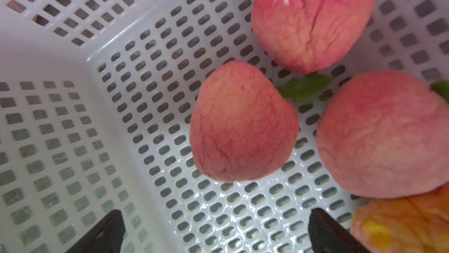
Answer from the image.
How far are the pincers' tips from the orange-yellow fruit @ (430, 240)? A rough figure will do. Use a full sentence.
Measured from the fingertips, the orange-yellow fruit @ (430, 240) is 94mm away.
